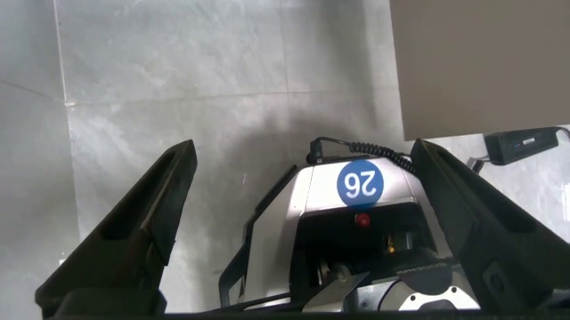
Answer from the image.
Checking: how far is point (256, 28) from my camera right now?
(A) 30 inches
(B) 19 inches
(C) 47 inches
A
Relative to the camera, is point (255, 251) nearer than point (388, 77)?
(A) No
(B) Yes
B
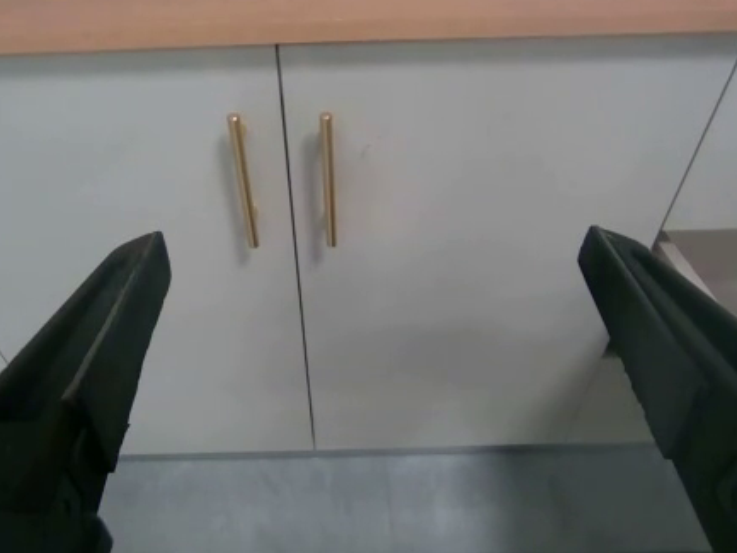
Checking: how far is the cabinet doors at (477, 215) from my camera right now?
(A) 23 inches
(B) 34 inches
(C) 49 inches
A
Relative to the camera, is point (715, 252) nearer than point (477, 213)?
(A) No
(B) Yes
A
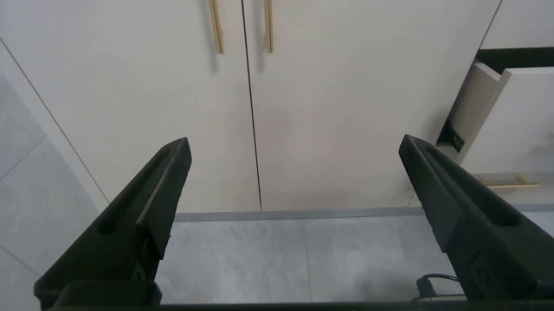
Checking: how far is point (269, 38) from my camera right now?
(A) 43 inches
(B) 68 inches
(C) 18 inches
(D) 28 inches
C
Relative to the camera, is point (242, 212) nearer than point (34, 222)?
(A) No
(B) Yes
A
